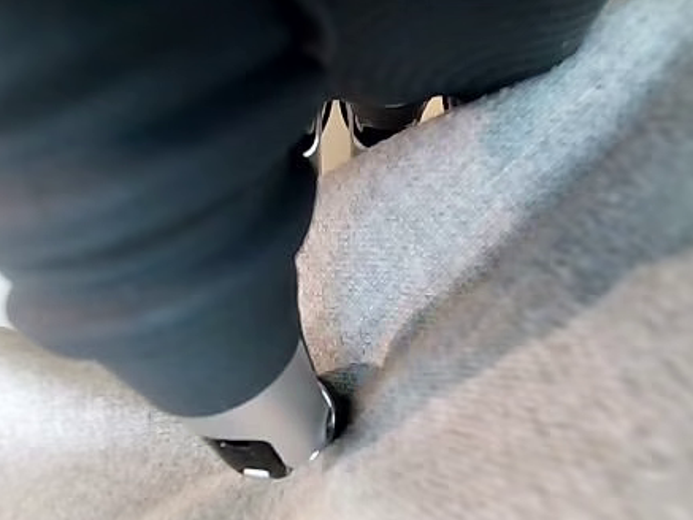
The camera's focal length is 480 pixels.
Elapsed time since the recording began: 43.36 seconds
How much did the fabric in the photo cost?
Can't tell from the photo.

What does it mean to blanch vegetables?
Boil briefly, then cool in ice water.

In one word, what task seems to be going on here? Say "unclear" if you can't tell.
Unclear

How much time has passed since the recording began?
43.36 seconds have passed since the recording began.

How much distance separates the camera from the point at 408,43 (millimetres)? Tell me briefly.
In this image, the depth of the point at 408,43 is roughly 78 millimeters.

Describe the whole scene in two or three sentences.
This is a blurry close-up of a pale grey and beige fabric-like surface with soft shadows across it. A dark, rounded shape with a silver-coloured end reaches down over it from the upper left. Near the top, small pale yellow and shiny parts show beneath another dark shape.

